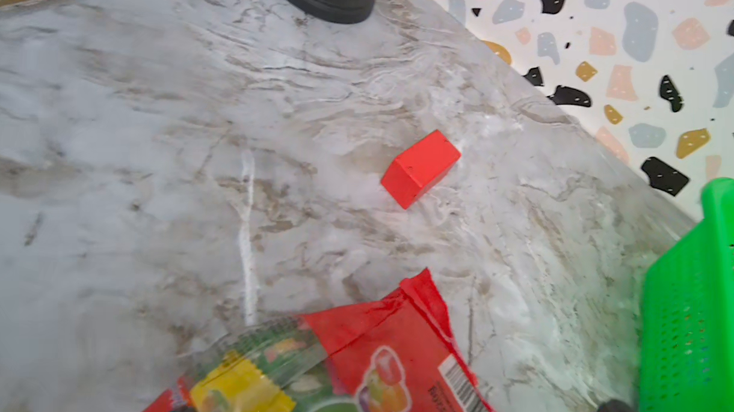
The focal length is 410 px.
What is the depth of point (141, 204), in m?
0.21
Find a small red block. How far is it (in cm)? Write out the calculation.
Location: (418, 169)
Endpoints: (389, 193), (449, 142)
Size in the image = √((449 − 389)² + (193 − 142)²) = 79 px
Actual size ≈ 5.9 cm
Distance from the camera = focal length × actual size / size in the image = 410 × 5.9 / 79 = 30.6 cm
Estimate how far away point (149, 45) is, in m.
0.27
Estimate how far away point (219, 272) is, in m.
0.21
